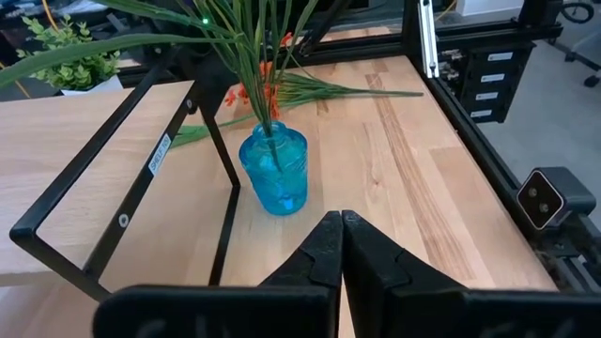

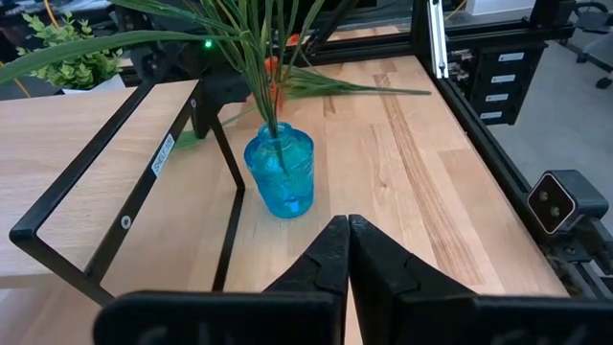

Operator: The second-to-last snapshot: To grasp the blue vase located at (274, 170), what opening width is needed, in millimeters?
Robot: Probably around 66 millimeters.
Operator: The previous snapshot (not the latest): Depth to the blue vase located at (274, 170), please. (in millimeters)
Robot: It's 299 millimeters away.
